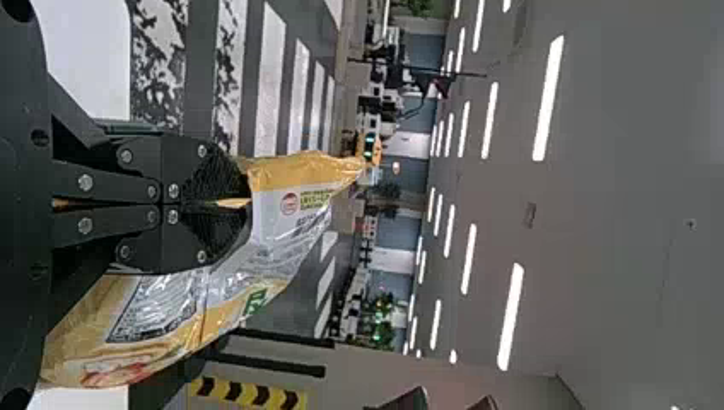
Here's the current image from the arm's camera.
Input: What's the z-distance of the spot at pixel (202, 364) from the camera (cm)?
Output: ~249.7 centimetres
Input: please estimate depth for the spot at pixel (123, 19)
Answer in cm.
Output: ~57.0 centimetres
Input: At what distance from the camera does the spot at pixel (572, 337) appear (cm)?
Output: ~282.7 centimetres
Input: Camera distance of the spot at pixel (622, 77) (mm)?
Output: ~2628 millimetres
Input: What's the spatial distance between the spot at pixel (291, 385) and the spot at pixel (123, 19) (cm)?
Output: ~248.2 centimetres
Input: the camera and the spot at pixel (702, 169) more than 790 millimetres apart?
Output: yes
